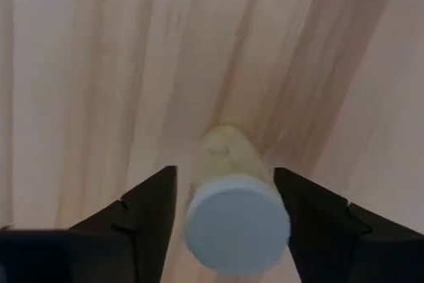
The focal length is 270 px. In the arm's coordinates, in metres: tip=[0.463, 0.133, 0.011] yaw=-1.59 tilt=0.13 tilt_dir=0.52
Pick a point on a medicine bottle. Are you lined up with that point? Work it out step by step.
Medicine bottle: pixel (232, 208)
Spot straight below the gripper: (231, 182)
Error right in the picture ≈ -0.001 m
Error up in the picture ≈ 0.015 m (as if seen from straight overhead; perspective puts the point's pixel below the landing spot)
Picture right, in the arm's axes = (cos(yaw), sin(yaw)) = (cos(-1.59), sin(-1.59)) = (-0.019, -1.000)
Picture up, in the arm's axes = (-sin(yaw), cos(yaw)) = (1.000, -0.019)
Move = error right × picture right + error up × picture up = -0.001 × (-0.019, -1.000) + 0.015 × (1.000, -0.019) = (0.015, 0.001) m
New position = tip + move = (0.463, 0.133) + (0.015, 0.001) = (0.478, 0.134) m
Length of the move = √(0.015² + 0.001²) = 0.015 m
Lined up (within 0.02 m)? 0.015 < 0.02, so yes
